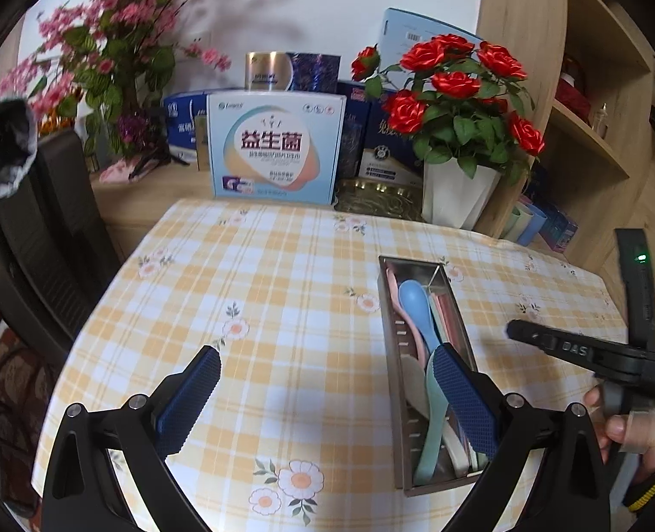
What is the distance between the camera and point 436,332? Approximately 294 mm
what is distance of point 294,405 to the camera Approximately 229 mm
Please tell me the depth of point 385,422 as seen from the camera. Approximately 225 mm
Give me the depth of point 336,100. Approximately 418 mm
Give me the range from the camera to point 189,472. Approximately 157 mm
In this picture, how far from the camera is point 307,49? Approximately 550 mm
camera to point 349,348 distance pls Approximately 287 mm
